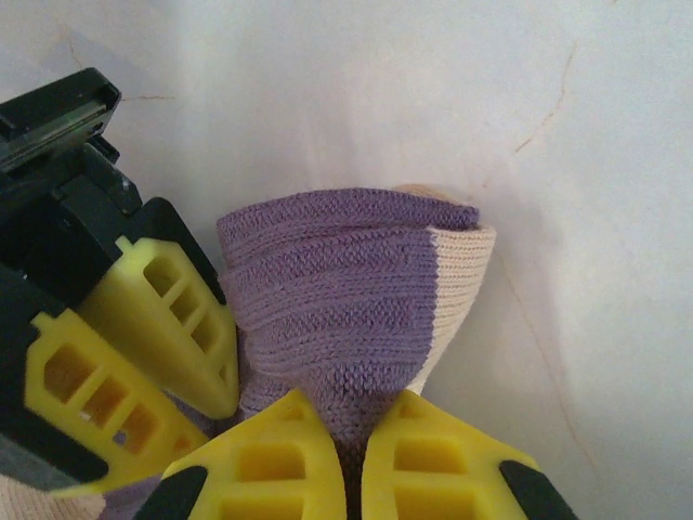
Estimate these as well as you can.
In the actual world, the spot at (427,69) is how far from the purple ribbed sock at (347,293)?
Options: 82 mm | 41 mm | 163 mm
82 mm
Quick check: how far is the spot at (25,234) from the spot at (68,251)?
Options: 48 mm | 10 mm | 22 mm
10 mm
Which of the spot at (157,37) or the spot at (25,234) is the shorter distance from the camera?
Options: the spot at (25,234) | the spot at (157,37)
the spot at (25,234)
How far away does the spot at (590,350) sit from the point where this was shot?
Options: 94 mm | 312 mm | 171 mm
94 mm
